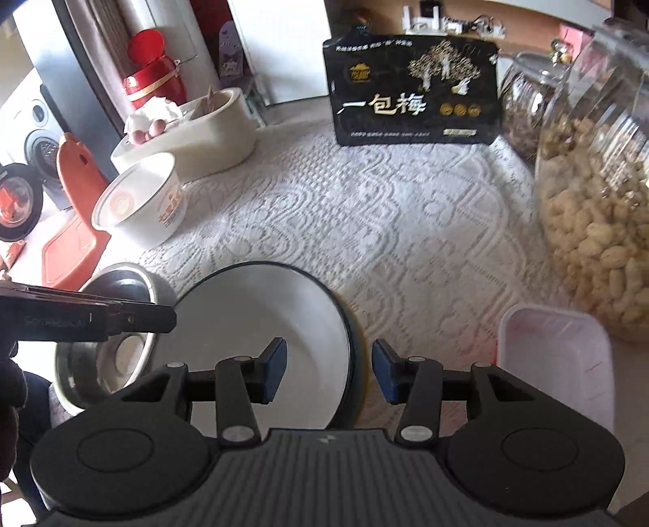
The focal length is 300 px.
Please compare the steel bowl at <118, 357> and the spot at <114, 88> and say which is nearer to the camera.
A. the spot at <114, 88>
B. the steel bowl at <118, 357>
B.
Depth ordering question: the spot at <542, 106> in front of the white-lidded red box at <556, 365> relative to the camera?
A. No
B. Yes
A.
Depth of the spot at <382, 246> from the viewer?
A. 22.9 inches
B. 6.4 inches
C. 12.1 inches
C.
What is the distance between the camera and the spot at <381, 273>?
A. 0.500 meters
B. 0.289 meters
B.
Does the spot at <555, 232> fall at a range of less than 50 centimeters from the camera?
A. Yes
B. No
A.
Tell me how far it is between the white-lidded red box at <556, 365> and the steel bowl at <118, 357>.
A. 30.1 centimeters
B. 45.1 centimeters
B.
